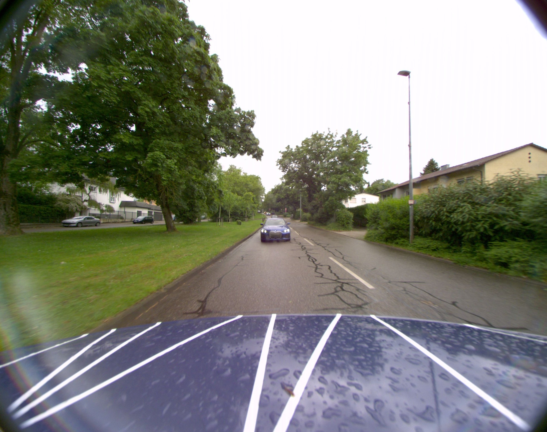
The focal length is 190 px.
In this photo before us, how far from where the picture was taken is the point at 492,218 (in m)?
5.97

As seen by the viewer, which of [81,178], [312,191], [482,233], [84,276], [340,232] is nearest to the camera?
[84,276]

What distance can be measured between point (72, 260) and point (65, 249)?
2.56 m

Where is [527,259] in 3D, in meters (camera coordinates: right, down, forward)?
(6.62, 1.09, 5.03)

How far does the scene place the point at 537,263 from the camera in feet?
15.9

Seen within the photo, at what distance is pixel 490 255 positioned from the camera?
5.92 meters

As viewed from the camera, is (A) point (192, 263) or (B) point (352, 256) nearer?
(A) point (192, 263)

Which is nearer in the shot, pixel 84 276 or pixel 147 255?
pixel 84 276

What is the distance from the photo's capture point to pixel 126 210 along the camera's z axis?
44.1 meters

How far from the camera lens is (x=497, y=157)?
73.4 feet

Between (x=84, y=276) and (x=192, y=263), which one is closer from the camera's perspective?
(x=84, y=276)

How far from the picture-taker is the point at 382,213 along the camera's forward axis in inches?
433

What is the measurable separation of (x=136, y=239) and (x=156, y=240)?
47.3 inches

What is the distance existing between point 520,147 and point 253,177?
57916mm

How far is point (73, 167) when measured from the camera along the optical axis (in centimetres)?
848

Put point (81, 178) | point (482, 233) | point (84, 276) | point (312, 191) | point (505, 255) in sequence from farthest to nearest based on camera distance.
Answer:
1. point (312, 191)
2. point (81, 178)
3. point (482, 233)
4. point (505, 255)
5. point (84, 276)

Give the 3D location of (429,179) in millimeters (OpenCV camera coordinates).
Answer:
(22223, -5563, 27463)

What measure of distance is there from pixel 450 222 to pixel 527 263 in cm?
235

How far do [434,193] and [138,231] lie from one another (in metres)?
20.4

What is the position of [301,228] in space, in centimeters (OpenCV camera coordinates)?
(340, 132, 2441)

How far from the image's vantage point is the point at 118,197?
43.4 meters

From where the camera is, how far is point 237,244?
10.7 meters

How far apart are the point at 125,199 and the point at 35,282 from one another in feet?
168
